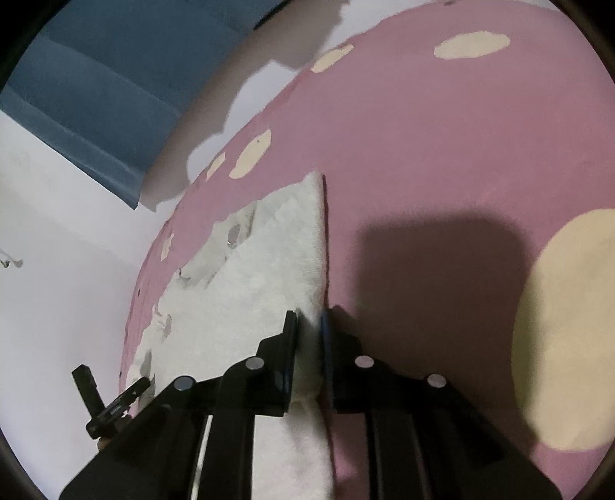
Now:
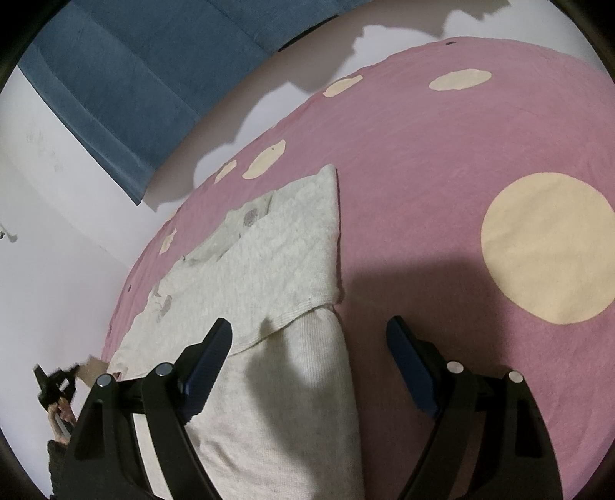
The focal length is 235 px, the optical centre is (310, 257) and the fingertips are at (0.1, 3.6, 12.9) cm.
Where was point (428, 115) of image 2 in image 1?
[440, 94]
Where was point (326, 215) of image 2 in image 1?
[309, 256]
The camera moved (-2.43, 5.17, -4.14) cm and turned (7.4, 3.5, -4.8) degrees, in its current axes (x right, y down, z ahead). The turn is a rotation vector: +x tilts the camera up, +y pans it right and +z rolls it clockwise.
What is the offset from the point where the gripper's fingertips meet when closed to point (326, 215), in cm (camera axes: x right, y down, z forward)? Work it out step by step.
Match in image 1: (309, 256)
Lens distortion: small
Corrected for the turn = (309, 256) rotated by (-7.4, -3.5, 4.8) degrees = (293, 286)
Parallax in y = 286 − 215 = 71 px
Pixels from centre = 286 − 257 = 29 px
Depth = (focal length × move down − pixels from centre × move ahead) / parallax = (235 × 5.17 − 29 × (-4.14)) / 71 = (1214.95 − (-120.06)) / 71 = 1335.01 / 71 = 18.8 cm
Right of the camera = (x − centre x) × depth / focal length = (326 − 310) × 18.8 / 235 = 1.3 cm
Down from the camera = (y − centre y) × depth / focal length = (215 − 257) × 18.8 / 235 = -3.4 cm
Offset = (right, down, depth) − fingertips = (1.3, -3.4, 18.8) − (0.1, 3.6, 12.9) = (1.2, -7.0, 5.9) cm
Would closing now pinch that exact spot? no
